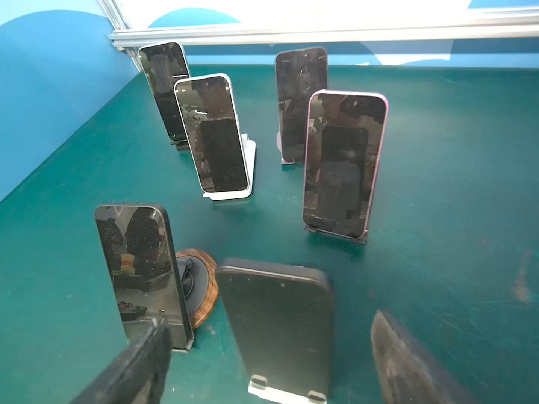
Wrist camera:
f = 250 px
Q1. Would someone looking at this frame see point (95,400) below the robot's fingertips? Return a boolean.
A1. true

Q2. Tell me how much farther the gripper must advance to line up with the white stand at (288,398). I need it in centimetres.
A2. 5.9

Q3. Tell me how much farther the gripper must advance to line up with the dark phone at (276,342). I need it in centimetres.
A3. 5.2

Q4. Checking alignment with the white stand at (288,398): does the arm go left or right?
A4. right

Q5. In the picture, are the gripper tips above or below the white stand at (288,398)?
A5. above

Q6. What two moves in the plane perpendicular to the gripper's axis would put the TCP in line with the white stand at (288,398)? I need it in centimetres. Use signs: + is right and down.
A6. 2.1, 17.7

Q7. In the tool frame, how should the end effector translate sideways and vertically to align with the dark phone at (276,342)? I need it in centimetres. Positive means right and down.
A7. 0.9, 9.0

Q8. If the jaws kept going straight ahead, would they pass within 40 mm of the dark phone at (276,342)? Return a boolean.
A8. false

